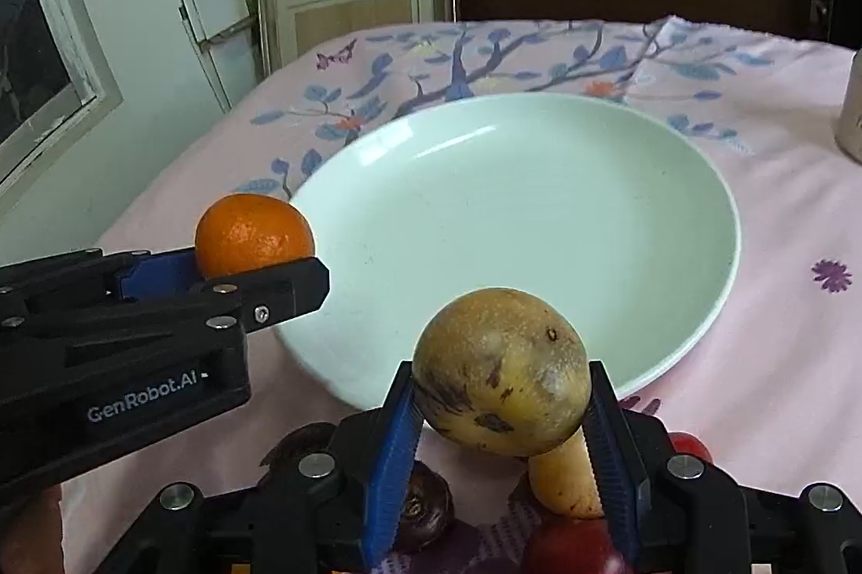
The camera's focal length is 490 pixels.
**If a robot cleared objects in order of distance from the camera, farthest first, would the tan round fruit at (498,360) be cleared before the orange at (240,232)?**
no

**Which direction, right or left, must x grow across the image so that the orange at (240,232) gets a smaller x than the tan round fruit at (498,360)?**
right

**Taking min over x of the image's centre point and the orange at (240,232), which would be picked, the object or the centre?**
the object

